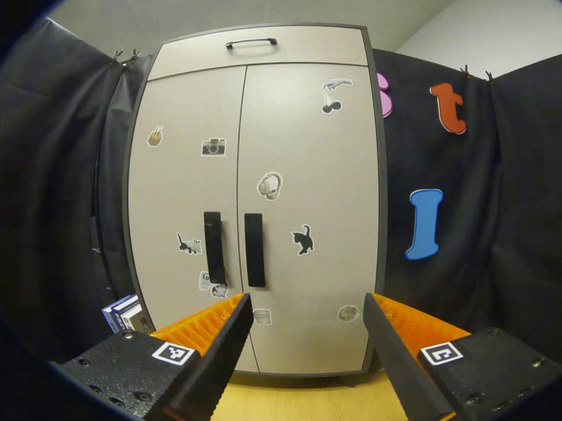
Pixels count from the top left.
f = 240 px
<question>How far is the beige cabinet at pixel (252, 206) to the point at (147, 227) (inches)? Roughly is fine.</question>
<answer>9 in</answer>
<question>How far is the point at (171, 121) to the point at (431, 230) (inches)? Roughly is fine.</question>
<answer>37 in</answer>
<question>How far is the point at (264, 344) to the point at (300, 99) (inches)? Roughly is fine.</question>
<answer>22 in</answer>
